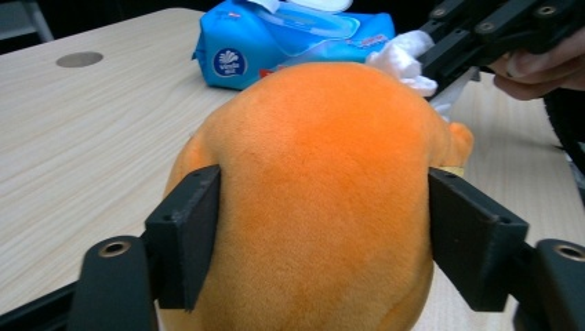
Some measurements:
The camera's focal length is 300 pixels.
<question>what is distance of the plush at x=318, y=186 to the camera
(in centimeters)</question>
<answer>7.5 centimeters</answer>
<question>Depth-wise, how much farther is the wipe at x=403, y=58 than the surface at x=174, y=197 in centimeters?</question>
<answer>6.0 centimeters</answer>
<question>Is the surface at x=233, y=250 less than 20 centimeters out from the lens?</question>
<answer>yes</answer>
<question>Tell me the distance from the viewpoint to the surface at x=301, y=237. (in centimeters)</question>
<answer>7.3 centimeters</answer>
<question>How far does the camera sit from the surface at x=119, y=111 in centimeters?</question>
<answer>27.8 centimeters</answer>
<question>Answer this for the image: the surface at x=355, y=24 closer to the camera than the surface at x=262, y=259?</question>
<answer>no</answer>
